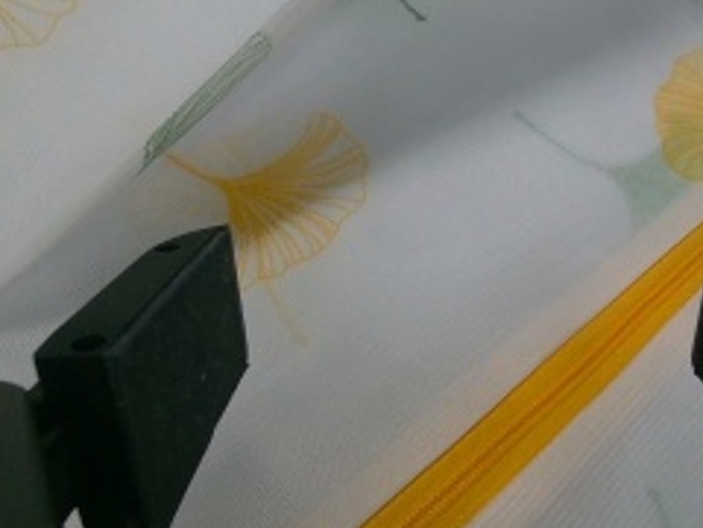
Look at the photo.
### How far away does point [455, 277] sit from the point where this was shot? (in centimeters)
around 14.5 centimeters

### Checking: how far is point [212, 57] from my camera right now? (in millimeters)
around 177 millimeters

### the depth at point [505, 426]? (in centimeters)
around 12.7 centimeters

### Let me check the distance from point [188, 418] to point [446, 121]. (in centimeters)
around 11.1 centimeters

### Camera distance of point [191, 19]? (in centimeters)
around 18.4 centimeters

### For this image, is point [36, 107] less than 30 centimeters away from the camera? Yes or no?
yes

